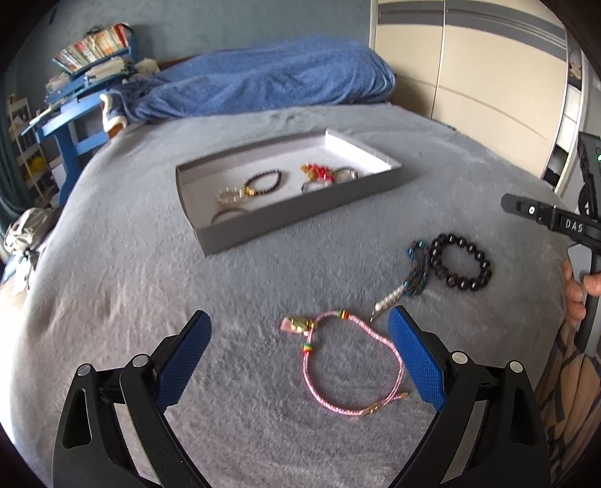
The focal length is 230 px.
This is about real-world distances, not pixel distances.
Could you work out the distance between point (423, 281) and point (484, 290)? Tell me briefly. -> About 80 mm, straight-line.
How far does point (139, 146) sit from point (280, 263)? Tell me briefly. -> 640 mm
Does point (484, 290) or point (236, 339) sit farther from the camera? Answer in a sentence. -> I think point (484, 290).
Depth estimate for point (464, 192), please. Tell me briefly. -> Estimated at 335 mm.
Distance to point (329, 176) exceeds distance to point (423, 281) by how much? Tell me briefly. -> Close to 132 mm.
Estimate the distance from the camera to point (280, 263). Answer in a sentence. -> It's roughly 216 mm from the lens.
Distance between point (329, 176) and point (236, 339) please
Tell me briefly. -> Roughly 256 mm.
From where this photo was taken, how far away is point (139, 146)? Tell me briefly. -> Looks like 519 mm.
